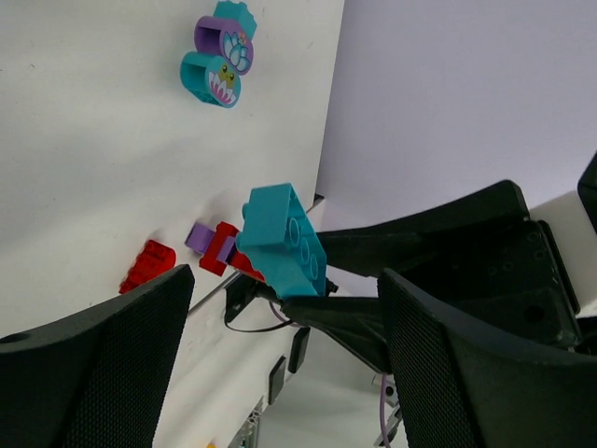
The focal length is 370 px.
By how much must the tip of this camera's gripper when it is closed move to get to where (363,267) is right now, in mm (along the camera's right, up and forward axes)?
(46, -7, 71)

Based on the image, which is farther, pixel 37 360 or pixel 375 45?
pixel 375 45

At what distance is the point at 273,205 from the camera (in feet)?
0.500

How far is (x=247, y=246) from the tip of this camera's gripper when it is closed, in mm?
17

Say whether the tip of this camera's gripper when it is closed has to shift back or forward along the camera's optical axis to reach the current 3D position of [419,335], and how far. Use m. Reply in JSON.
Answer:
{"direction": "back", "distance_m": 0.054}

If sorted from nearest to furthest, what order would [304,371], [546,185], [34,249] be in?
1. [34,249]
2. [546,185]
3. [304,371]

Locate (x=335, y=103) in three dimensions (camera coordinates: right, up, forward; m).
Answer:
(0.078, 0.253, 0.749)

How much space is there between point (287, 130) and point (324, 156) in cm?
23.2

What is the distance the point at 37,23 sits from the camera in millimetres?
230

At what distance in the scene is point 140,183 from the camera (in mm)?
350

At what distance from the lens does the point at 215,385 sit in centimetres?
67.3

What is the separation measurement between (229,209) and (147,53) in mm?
240

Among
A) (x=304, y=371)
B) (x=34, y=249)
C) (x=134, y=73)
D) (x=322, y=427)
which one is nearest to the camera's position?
(x=34, y=249)

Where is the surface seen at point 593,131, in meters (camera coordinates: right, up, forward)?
(0.480, 0.154, 0.584)

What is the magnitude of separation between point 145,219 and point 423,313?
33.7cm

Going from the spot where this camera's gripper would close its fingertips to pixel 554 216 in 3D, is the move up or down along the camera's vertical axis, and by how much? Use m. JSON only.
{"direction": "up", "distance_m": 0.023}

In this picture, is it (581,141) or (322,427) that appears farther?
(322,427)

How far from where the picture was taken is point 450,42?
0.617 meters

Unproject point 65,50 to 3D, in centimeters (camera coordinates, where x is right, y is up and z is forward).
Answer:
(-16.0, 12.1, 25.0)

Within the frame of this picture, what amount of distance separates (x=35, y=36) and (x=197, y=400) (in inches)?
22.65

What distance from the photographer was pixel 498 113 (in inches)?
24.86

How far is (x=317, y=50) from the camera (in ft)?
1.960

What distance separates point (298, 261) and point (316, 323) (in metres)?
0.050

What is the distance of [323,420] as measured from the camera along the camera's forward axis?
1.321m

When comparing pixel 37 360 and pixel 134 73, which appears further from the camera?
pixel 134 73

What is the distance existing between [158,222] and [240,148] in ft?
0.514

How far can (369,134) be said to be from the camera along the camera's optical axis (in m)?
0.748
